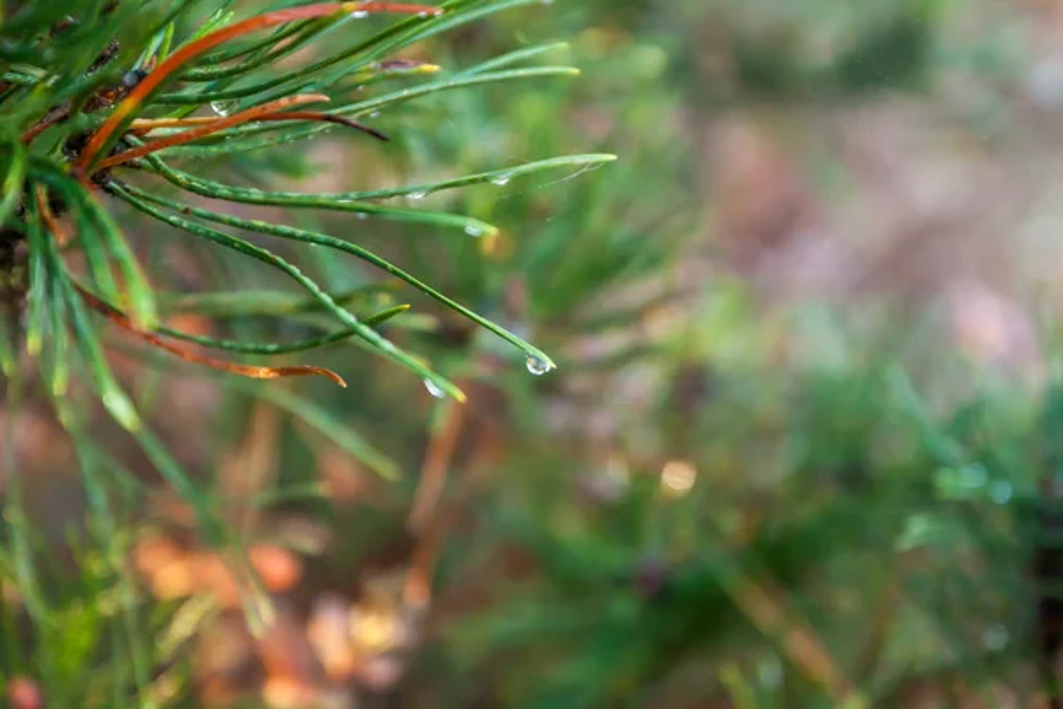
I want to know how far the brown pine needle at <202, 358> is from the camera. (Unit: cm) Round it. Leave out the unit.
16
